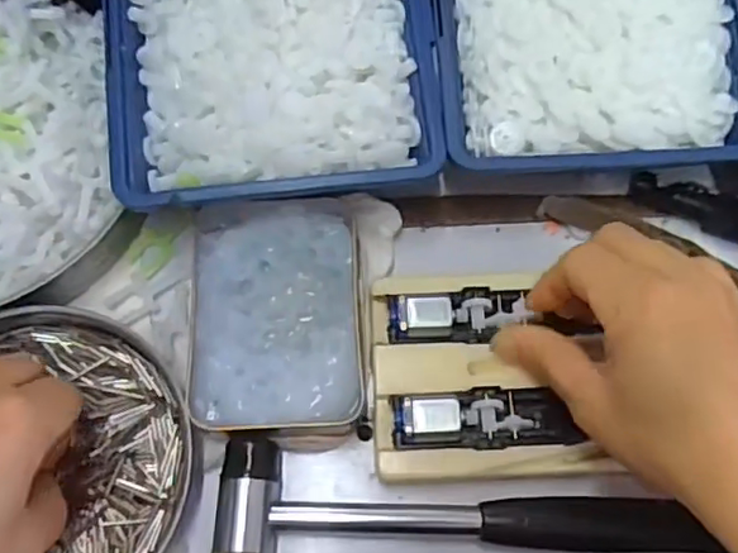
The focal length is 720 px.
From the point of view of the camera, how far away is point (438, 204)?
1.178 feet

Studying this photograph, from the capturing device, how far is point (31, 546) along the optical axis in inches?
10.06

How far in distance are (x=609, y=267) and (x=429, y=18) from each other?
14.6 centimetres

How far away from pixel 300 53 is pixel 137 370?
156 mm

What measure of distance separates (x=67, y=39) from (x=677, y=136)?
286 millimetres

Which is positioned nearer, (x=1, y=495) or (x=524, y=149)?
(x=1, y=495)

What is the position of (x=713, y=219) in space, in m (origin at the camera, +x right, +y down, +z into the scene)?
(0.175, -0.029, 0.358)

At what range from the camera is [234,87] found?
0.313 m

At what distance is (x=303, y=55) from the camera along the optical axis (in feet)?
1.044

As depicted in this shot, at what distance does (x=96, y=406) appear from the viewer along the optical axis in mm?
312

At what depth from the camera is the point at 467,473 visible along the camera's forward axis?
0.301 metres

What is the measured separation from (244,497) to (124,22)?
0.710 ft

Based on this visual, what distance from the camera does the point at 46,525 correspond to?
27.1 centimetres

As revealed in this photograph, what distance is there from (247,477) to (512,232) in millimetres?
173

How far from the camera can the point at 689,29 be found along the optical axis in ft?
1.057

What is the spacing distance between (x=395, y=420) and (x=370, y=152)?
11.7 centimetres

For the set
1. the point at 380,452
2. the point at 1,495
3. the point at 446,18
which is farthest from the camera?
the point at 446,18

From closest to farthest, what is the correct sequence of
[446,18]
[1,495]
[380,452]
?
1. [1,495]
2. [380,452]
3. [446,18]

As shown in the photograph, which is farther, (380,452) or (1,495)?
(380,452)

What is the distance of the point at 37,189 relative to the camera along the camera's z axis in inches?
12.22

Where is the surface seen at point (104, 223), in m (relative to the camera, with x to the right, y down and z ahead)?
(-0.118, -0.024, 0.325)

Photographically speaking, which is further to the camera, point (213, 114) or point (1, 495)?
point (213, 114)

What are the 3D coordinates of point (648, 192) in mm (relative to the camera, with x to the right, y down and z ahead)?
(142, -42, 359)
